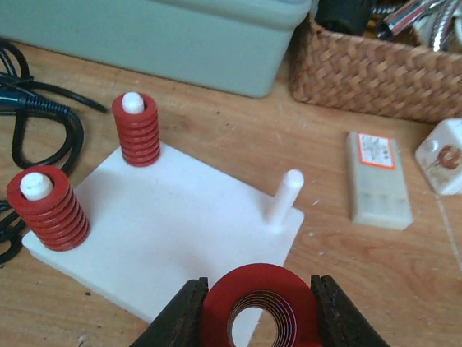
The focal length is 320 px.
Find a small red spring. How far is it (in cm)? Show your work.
Location: (57, 218)
Opposite edges: (28, 225), (72, 190)
Span in the image = √((72 - 28)² + (225 - 190)²) = 56 px
Actual span ≈ 3.0 cm
Depth = focal length × actual span / span in the image = 320 × 3.0 / 56 = 17.1 cm
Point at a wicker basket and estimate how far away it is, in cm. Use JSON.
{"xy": [356, 74], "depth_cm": 31.7}
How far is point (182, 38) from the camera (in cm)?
28.4
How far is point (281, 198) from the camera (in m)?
0.209
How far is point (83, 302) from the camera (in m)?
0.203
